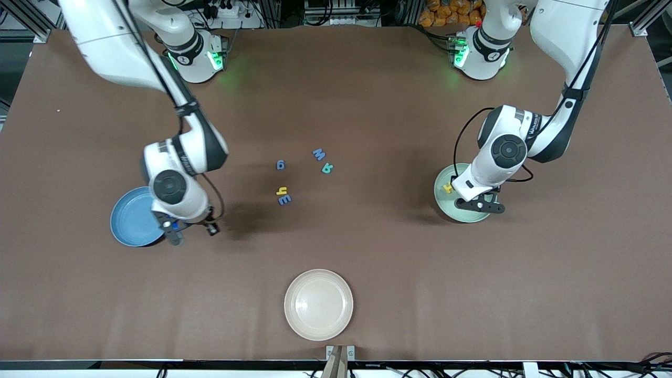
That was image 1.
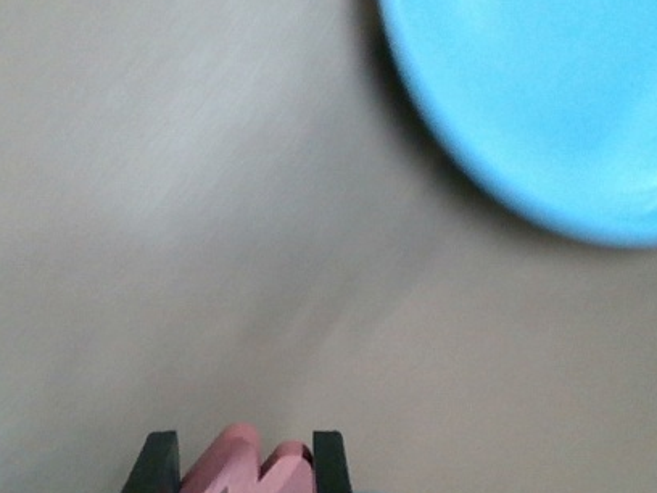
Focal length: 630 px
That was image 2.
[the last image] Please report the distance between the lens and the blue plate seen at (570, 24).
0.235 metres
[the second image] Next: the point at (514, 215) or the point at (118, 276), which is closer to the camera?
the point at (118, 276)
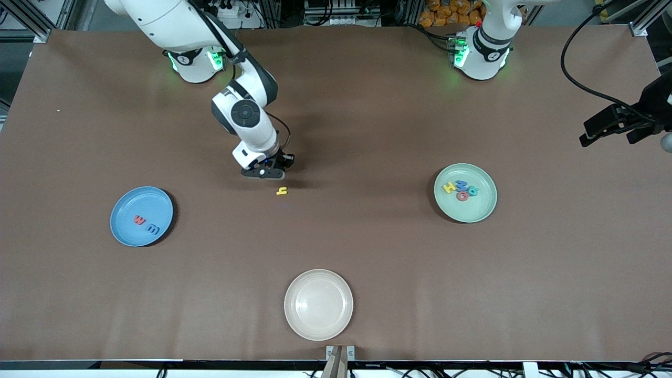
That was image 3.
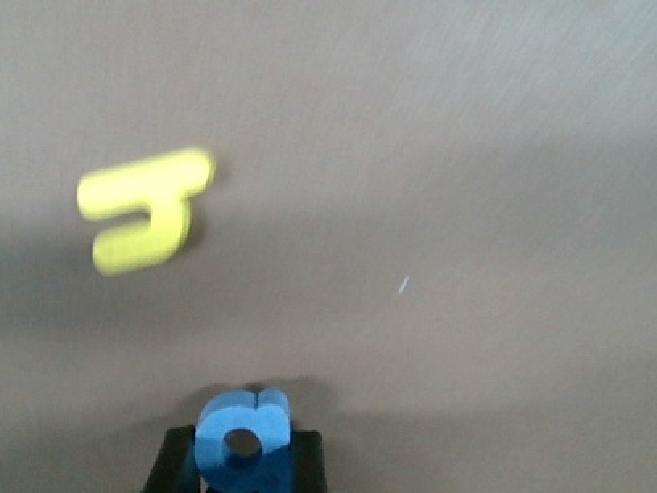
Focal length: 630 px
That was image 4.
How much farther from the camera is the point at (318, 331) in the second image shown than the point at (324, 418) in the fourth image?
0.056 metres
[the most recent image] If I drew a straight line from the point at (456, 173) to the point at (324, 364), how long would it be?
0.060 metres
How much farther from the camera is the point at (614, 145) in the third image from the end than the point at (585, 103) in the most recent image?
0.082 metres
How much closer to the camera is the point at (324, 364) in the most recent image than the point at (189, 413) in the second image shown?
0.049 metres
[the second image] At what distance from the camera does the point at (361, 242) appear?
0.226 metres
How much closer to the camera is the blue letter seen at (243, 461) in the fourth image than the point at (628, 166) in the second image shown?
0.087 metres
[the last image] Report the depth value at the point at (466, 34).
0.155 metres
